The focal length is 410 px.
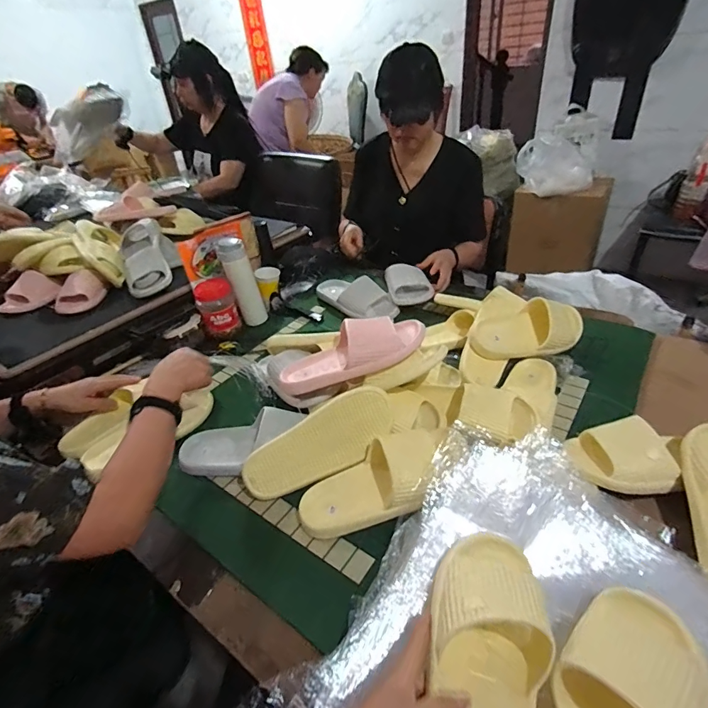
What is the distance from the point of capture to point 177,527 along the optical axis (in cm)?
63.0

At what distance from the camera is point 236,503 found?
0.642 meters

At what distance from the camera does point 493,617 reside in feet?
1.258

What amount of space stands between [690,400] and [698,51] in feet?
5.469

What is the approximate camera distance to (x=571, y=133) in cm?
195.1

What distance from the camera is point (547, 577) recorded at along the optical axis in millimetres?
479

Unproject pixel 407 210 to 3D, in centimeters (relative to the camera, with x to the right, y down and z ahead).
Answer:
(16.2, -43.2, 124.6)

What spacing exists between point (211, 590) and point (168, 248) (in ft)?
2.924

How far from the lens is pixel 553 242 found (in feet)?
6.728

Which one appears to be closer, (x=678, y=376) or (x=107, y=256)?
(x=678, y=376)

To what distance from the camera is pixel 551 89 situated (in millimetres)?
1981

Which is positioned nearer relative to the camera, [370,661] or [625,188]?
[370,661]

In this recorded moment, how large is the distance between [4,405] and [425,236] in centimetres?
107.9

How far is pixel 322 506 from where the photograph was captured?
599mm

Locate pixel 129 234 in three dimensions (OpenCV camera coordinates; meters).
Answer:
(-0.609, -0.325, 1.123)

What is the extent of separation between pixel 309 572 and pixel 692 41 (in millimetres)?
2291

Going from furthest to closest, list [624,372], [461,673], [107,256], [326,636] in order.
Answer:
[107,256], [624,372], [326,636], [461,673]

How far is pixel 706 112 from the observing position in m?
1.658

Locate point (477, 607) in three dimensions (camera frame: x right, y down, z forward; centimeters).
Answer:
(11.7, 24.0, 39.3)

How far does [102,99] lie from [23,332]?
937 millimetres

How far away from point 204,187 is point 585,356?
5.262ft

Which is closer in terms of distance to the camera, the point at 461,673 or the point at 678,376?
the point at 461,673

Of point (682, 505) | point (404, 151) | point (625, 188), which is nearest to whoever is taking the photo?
point (682, 505)
